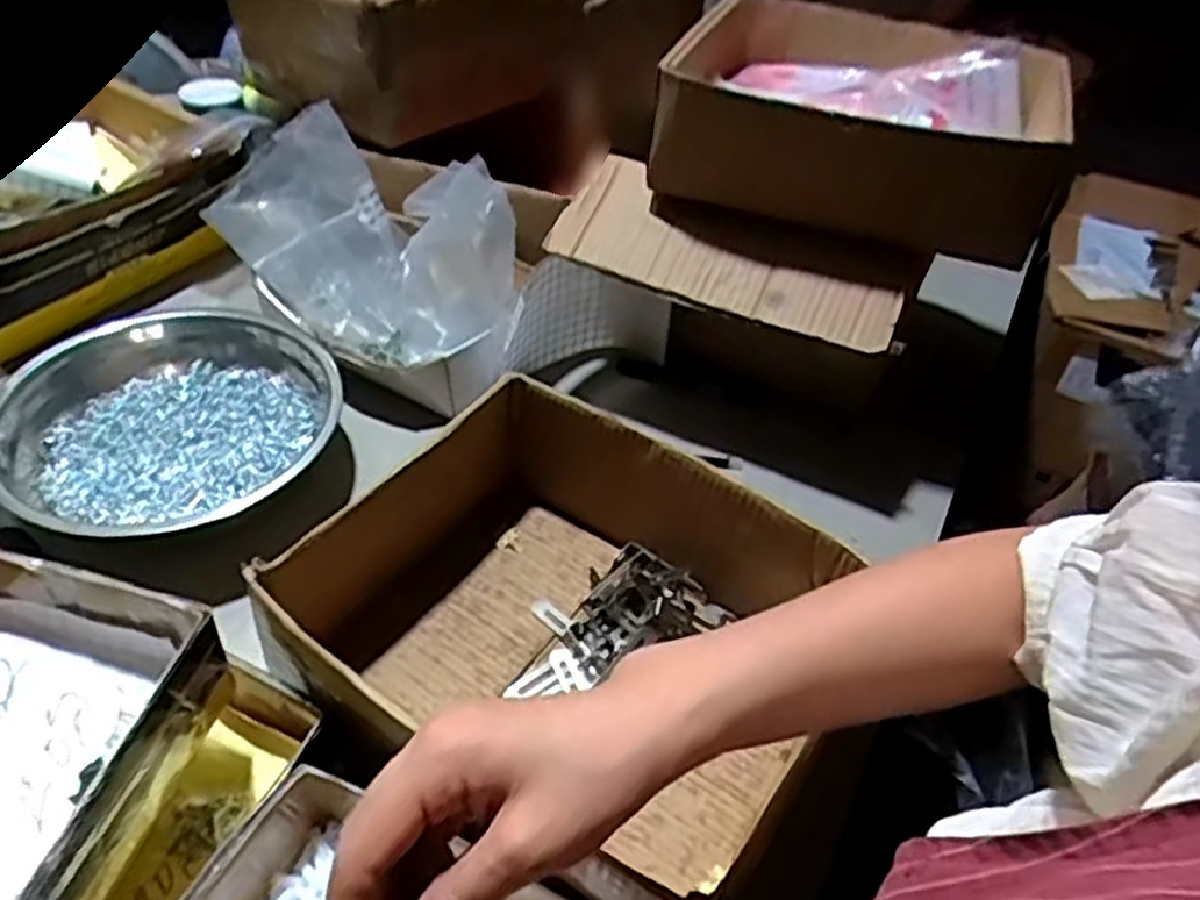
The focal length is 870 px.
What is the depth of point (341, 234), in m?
0.720
